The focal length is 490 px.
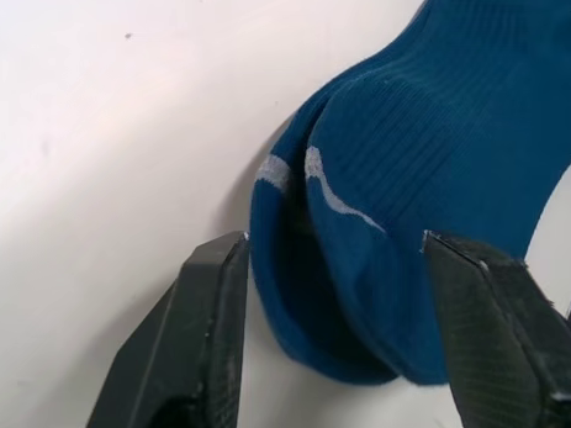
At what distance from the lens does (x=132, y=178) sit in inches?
5.02

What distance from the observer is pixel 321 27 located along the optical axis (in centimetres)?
17.8

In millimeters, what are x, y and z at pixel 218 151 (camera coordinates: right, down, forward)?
(-19, -18, 139)

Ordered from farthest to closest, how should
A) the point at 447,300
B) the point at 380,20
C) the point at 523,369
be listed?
1. the point at 380,20
2. the point at 447,300
3. the point at 523,369

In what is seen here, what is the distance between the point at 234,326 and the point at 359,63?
124 millimetres

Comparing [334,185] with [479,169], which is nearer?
[334,185]

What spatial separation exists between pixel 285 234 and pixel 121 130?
0.056m

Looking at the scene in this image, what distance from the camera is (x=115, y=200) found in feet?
0.406

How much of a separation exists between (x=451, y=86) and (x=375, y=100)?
0.128 ft

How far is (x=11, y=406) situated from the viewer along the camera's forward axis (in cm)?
9.8

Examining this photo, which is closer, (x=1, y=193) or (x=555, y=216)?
(x=1, y=193)

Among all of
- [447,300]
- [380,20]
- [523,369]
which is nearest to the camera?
[523,369]

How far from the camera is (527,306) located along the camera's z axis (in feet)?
0.219

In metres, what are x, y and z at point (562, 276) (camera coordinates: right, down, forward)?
(0.095, 0.021, 0.165)

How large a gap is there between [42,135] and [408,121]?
0.329 ft

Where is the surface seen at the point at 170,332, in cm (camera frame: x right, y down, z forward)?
(-1.5, 1.6, 6.6)

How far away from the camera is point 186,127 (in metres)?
0.139

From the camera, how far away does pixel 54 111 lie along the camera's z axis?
5.07 inches

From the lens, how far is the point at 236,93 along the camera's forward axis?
0.491 ft

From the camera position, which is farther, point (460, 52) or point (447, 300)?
point (460, 52)

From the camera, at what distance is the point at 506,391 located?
0.065m

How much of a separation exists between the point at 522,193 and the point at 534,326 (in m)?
0.109

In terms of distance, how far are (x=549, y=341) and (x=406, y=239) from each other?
0.215ft
